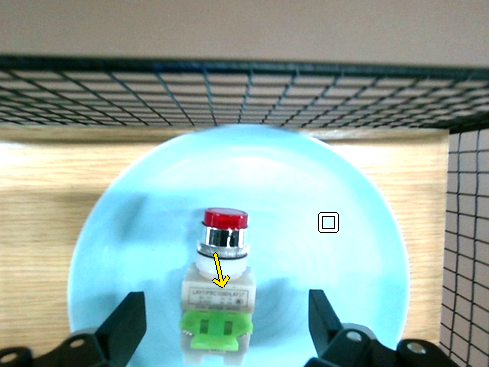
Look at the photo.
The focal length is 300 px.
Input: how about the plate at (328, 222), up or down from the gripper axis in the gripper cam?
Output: up
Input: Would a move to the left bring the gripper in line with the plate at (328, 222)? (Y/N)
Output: N
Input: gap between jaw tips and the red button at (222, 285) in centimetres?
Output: 1.8
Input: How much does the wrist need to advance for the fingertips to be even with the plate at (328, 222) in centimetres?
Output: 2.0
